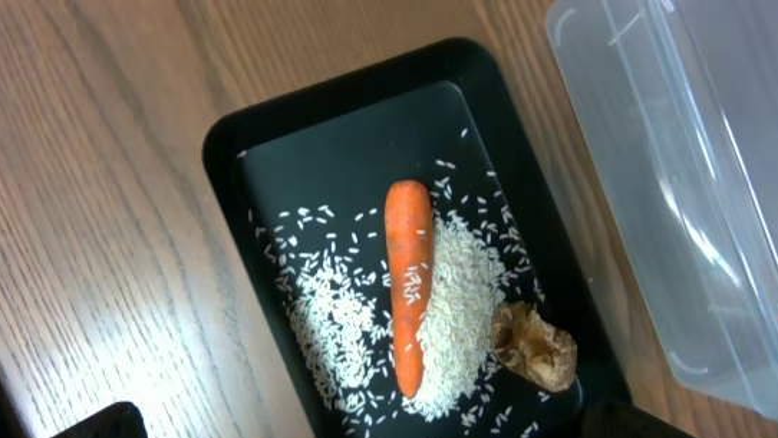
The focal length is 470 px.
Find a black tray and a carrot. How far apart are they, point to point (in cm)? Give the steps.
Black tray: at (358, 134), depth ≈ 30.9 cm
Carrot: at (409, 210), depth ≈ 28.7 cm
Offset in the image plane ≈ 6.2 cm
Depth offset = 30.9 - 28.7 = 2.2 cm
Distance = sqrt(offset in the image plane^2 + depth offset^2) = sqrt(6.2^2 + 2.2^2) = 6.6 cm
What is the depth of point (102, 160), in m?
0.292
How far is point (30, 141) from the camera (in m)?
0.287
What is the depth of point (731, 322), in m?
0.261
